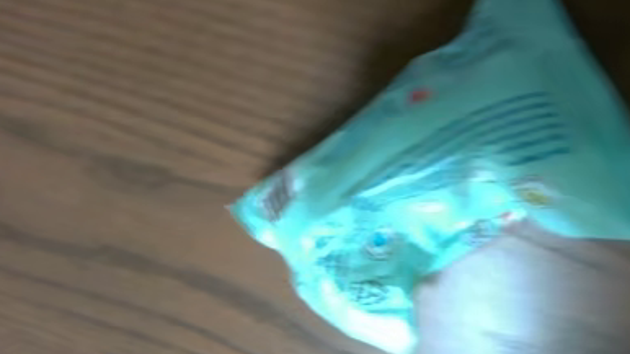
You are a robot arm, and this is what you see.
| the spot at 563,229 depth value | 5.0 inches |
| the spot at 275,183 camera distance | 6.5 inches |
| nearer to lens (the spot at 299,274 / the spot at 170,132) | the spot at 299,274 |
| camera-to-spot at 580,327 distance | 6.7 inches |
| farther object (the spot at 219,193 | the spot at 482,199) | the spot at 219,193 |
